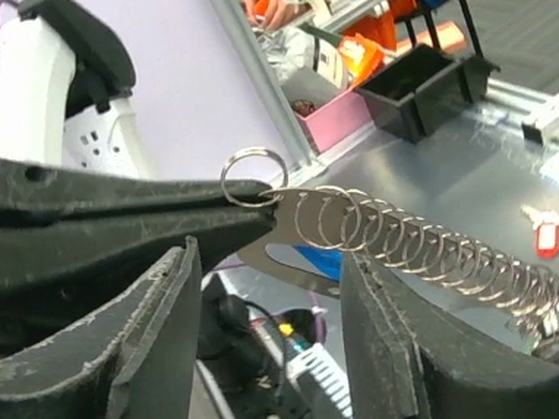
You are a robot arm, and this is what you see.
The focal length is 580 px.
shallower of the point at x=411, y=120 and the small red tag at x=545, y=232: small red tag at x=545, y=232
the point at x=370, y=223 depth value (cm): 20
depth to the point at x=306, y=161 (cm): 91
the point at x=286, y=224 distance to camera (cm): 20
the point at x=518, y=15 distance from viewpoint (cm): 263
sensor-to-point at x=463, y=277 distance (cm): 22
